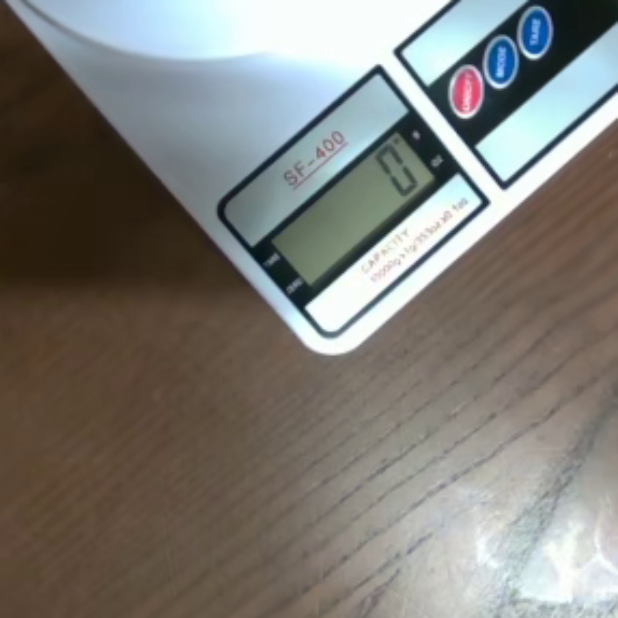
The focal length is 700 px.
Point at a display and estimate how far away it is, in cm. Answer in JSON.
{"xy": [384, 184], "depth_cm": 21.7}
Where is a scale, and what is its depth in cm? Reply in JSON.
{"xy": [356, 65], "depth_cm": 21.3}
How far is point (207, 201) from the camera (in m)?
0.212
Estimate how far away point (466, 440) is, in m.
0.236
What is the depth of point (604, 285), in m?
0.238
